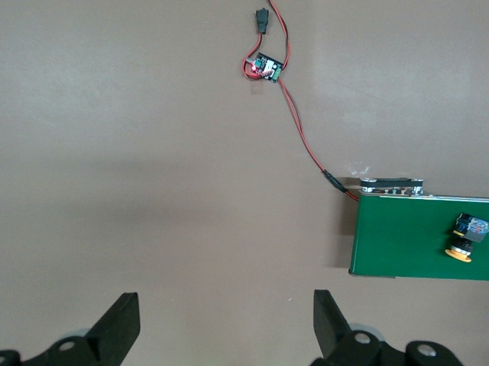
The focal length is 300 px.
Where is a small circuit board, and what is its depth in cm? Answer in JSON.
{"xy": [267, 66], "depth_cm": 51.8}
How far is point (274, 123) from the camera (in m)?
0.550
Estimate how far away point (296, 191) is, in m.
0.576
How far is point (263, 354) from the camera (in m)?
0.658
